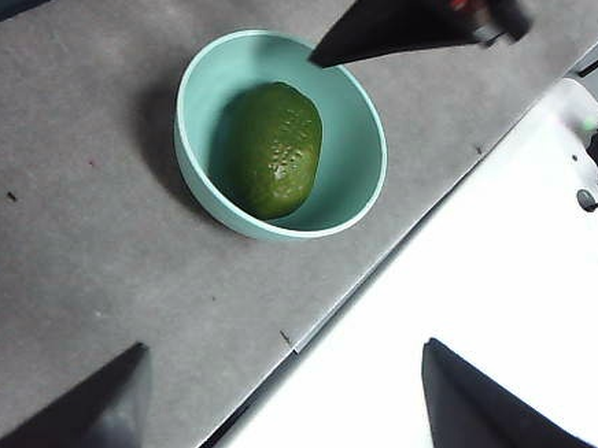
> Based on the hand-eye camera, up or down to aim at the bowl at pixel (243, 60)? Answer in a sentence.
In image space, the end effector points at the bowl after moving up.
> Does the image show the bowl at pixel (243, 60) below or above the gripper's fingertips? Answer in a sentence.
The bowl at pixel (243, 60) appears above the gripper's fingertips in the image.
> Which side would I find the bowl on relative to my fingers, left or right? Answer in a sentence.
To grasp the bowl, the jaws have to slide left.
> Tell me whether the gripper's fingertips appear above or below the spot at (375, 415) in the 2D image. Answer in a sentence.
In the 2D image, the gripper's fingertips are above the spot at (375, 415).
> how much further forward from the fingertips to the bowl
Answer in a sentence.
The forward distance from the fingertips along the tool axis to the bowl is 25.3 cm.
